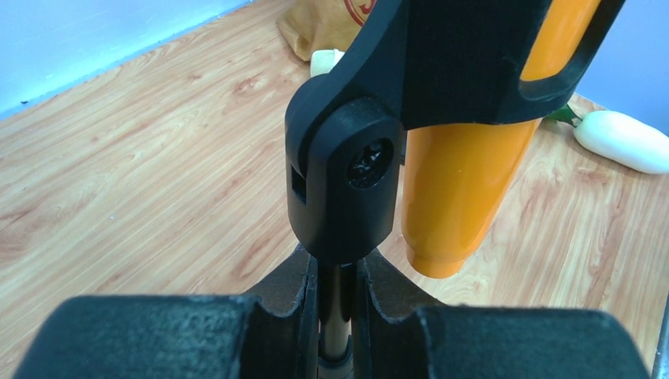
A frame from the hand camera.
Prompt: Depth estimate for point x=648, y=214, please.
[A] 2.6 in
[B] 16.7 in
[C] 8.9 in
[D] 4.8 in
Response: B

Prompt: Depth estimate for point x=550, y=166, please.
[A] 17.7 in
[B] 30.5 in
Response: A

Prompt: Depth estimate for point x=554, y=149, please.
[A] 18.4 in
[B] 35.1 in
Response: A

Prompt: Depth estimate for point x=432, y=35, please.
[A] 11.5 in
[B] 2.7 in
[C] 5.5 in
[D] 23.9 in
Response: B

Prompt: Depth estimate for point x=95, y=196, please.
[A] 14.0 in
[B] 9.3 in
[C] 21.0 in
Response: A

